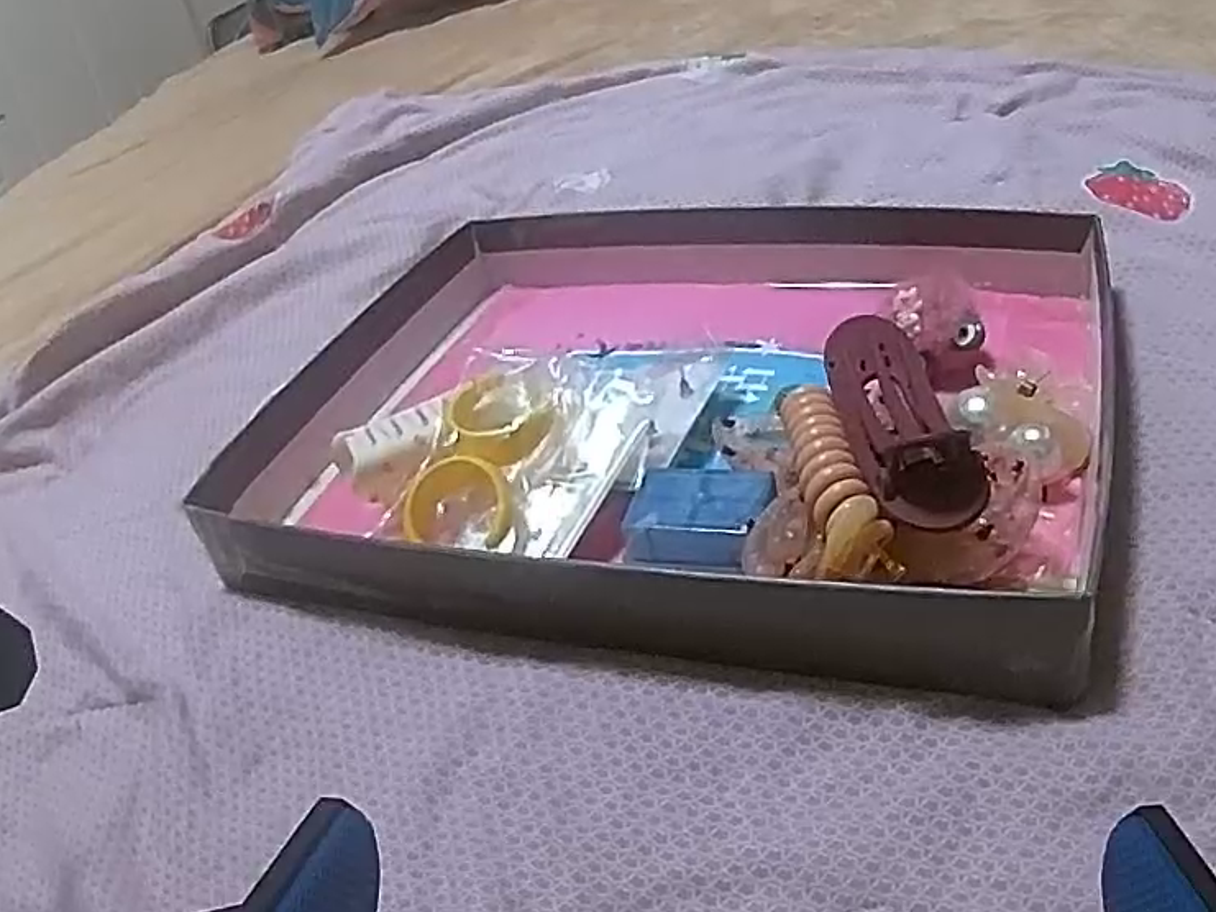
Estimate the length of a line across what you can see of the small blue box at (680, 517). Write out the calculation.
Physical span ~ 3.8 cm
Edges: (627, 515), (754, 521)
Span in pixels = sqrt((754 - 627)**2 + (521 - 515)**2) = 127 px
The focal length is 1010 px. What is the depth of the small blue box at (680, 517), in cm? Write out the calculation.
Depth = focal length * physical span / span in pixels = 1010 * 3.8 / 127 = 30.2 cm
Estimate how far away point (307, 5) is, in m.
1.320
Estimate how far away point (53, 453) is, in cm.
45.6
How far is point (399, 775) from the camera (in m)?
0.267
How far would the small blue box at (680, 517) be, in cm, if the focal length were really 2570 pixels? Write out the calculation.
Depth = focal length * physical span / span in pixels = 2570 * 3.8 / 127 = 76.9 cm
